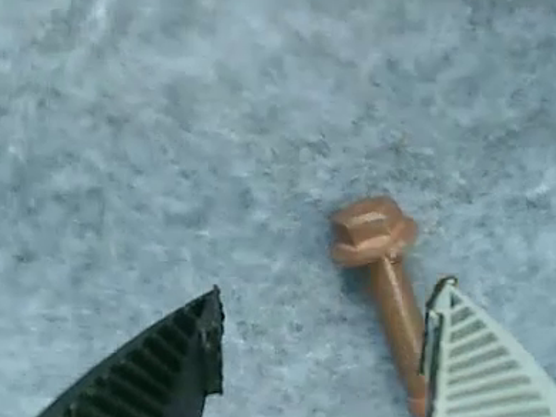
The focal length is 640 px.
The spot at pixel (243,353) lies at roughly 15.7 centimetres from the camera.
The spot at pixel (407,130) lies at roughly 15.1 centimetres from the camera.
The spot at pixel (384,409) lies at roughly 16.0 centimetres from the camera.
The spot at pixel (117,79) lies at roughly 14.8 centimetres from the camera.
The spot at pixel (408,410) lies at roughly 16.0 centimetres from the camera.
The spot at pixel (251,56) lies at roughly 14.8 centimetres from the camera.
